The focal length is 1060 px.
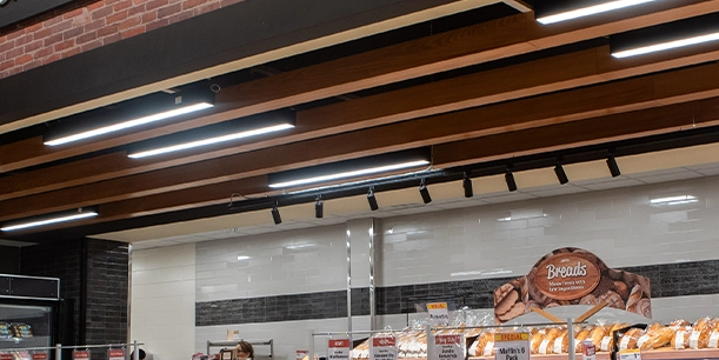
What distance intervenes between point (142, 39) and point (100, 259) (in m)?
6.94

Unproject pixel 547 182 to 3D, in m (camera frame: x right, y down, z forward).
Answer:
(1.78, 0.03, 10.02)

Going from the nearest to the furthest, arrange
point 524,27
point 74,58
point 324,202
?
point 524,27 < point 74,58 < point 324,202

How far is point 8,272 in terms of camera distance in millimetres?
13865

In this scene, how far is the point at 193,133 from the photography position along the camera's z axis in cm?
834

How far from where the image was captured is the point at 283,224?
13.1 m

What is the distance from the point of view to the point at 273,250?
13419 mm

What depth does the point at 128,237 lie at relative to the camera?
13.5 metres

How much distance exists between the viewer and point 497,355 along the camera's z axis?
6.28m

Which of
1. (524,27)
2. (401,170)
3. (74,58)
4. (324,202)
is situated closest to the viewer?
(524,27)

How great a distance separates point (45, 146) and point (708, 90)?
203 inches

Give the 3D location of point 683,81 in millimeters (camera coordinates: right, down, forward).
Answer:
(2145, -651, 7016)

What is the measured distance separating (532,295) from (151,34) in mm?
4826

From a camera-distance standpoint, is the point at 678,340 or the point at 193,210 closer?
the point at 678,340

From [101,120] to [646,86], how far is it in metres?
3.90

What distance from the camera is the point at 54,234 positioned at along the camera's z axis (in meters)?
13.3

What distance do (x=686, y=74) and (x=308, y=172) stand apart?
3782 mm

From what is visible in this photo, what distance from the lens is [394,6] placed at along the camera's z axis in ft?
18.1

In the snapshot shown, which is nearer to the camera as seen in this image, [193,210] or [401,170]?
[401,170]

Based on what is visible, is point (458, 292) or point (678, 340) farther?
point (458, 292)

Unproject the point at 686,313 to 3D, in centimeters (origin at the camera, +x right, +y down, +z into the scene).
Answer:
(313, 128, 1013)

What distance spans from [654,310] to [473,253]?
2184mm

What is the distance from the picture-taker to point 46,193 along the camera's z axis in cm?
1118
